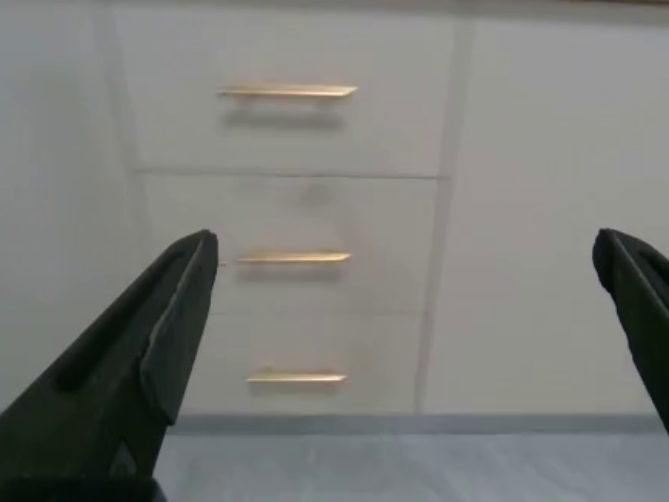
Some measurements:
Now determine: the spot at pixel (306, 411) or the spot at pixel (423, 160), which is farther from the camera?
The spot at pixel (306, 411).
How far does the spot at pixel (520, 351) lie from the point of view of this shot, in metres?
0.812 metres.
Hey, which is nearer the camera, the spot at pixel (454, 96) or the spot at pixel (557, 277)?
The spot at pixel (454, 96).
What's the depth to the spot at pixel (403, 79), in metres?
0.598 metres.
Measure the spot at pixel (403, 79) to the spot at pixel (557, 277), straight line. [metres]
0.384 metres.
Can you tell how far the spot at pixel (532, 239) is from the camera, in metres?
0.706 metres.
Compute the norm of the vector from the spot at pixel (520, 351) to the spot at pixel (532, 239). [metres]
0.213 metres.
